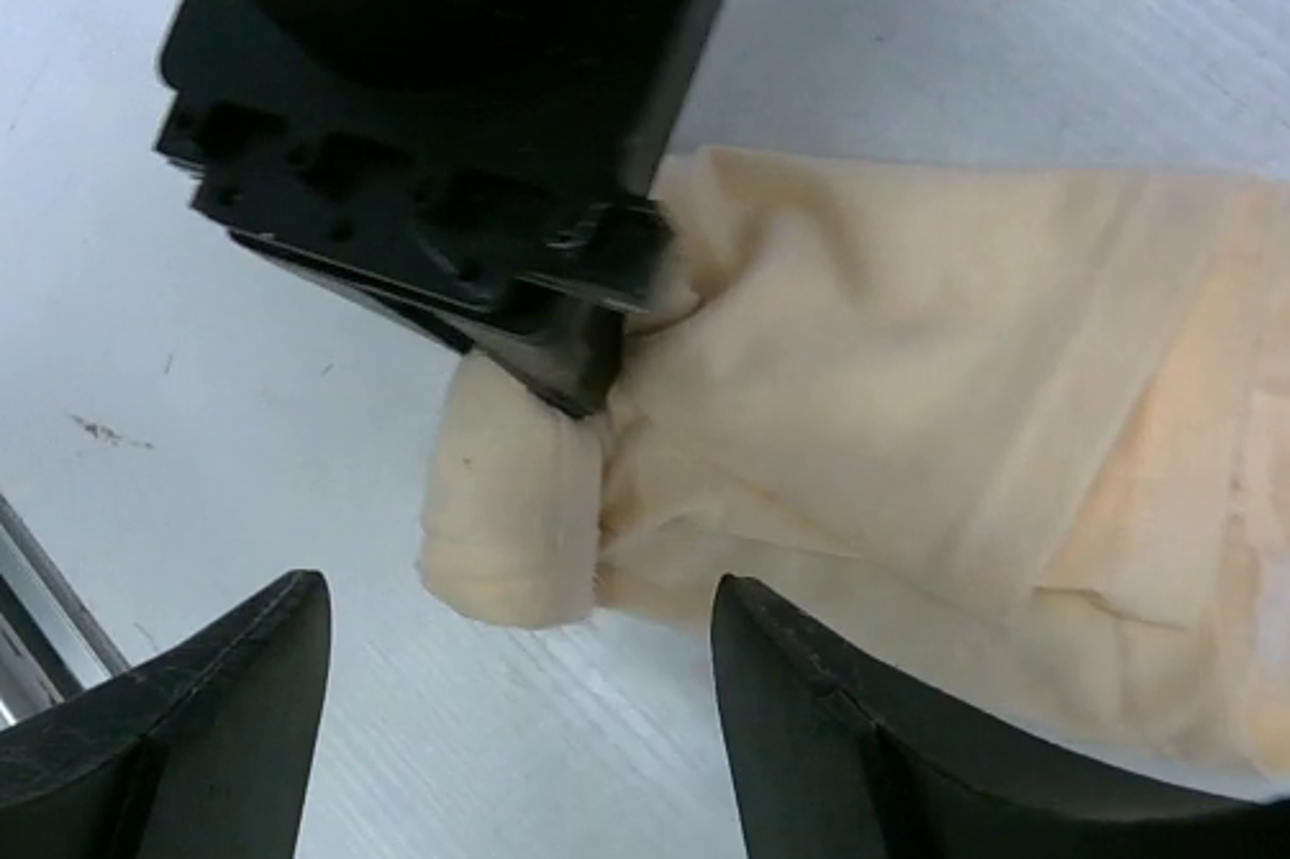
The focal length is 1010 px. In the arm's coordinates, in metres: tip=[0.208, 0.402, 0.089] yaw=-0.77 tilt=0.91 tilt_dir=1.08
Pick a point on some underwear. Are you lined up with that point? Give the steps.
Underwear: at (937, 432)
Where the gripper would land if lowered vertically: (627, 533)
Gap right in the picture ≈ 0.065 m
Gap up in the picture ≈ 0.024 m
Picture right, in the arm's axes = (cos(yaw), sin(yaw)) = (cos(-0.77), sin(-0.77)) = (0.718, -0.696)
Picture up, in the arm's axes = (-sin(yaw), cos(yaw)) = (0.696, 0.718)
Move = gap right * picture right + gap up * picture up = 0.065 * (0.718, -0.696) + 0.024 * (0.696, 0.718) = (0.063, -0.028) m
Target = tip + move = (0.208, 0.402) + (0.063, -0.028) = (0.271, 0.374) m
Distance to move = sqrt(0.063^2 + (-0.028)^2) = 0.069 m
Lined up (within 0.02 m)? 0.069 >= 0.02, so no
